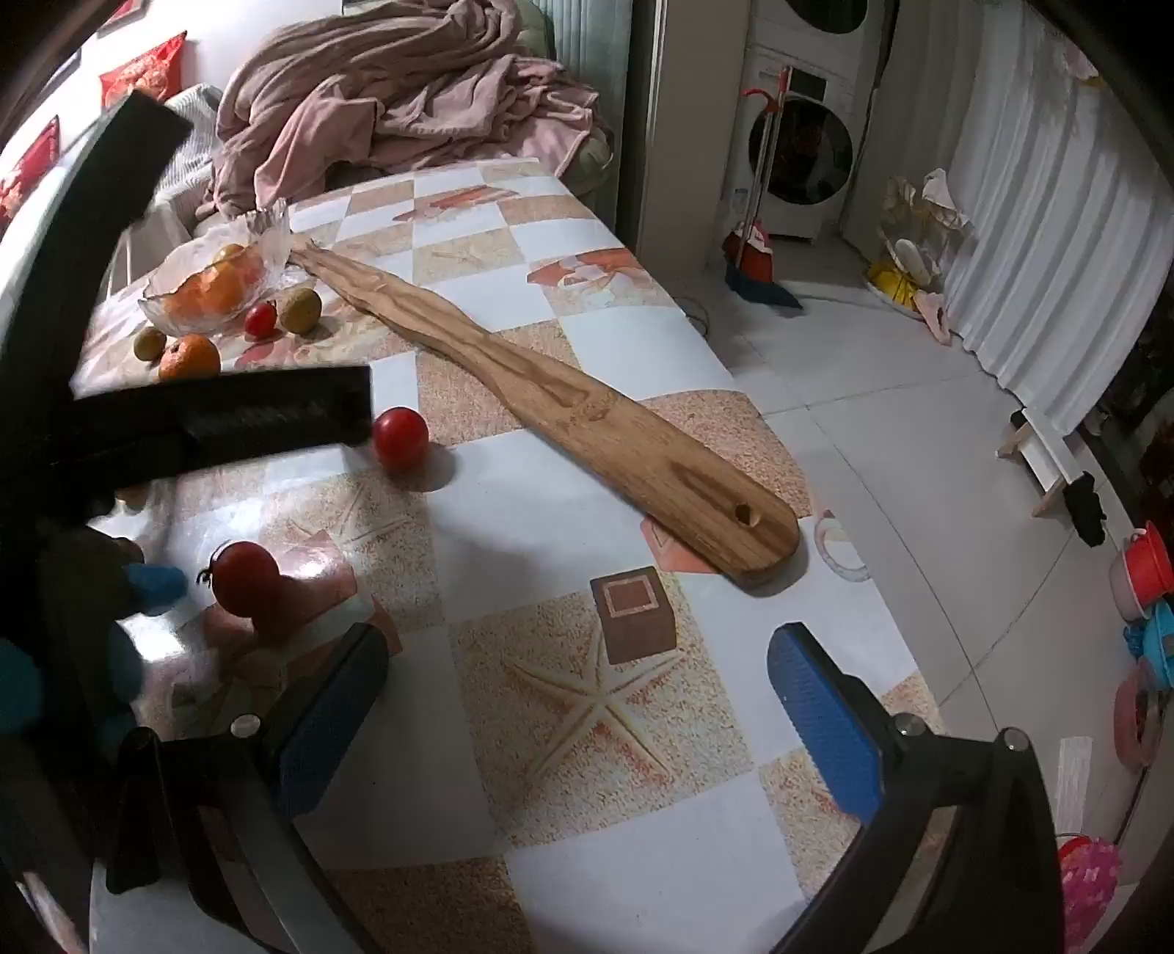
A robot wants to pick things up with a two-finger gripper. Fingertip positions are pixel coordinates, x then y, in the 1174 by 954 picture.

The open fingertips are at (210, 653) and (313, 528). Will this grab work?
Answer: Yes

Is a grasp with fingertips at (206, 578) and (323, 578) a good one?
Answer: Yes

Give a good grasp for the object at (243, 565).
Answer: [[251, 640], [260, 537]]

